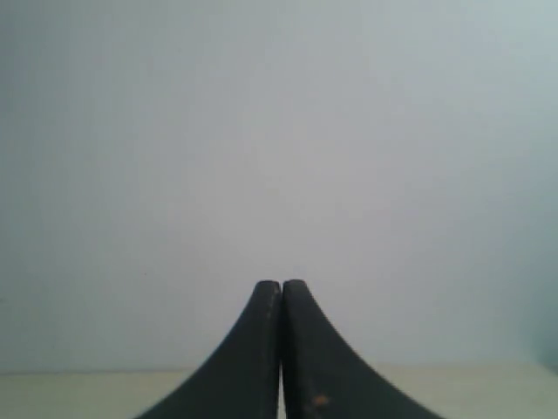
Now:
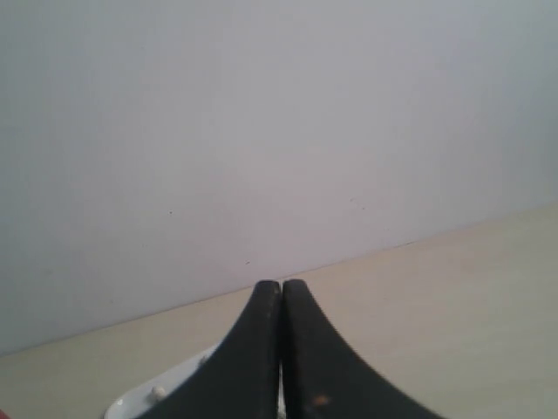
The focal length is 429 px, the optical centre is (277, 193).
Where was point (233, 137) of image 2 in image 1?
[229, 222]
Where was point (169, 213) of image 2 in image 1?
[145, 279]
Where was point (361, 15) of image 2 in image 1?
[373, 148]
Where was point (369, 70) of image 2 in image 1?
[369, 196]
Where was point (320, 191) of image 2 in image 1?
hidden
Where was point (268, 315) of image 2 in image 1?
on the gripper
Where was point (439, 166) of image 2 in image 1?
[414, 301]
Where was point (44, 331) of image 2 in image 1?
out of view
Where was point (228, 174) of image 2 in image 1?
[215, 255]
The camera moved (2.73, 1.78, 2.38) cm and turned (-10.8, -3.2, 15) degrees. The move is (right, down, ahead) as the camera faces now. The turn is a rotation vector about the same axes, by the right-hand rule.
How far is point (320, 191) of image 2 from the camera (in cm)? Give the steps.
In image 1: hidden, so can't triangulate
Depth by eye ~ 66.9 cm
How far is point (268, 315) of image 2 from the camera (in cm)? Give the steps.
In image 1: it moves with the camera, so can't triangulate
Depth by eye ~ 9.4 cm
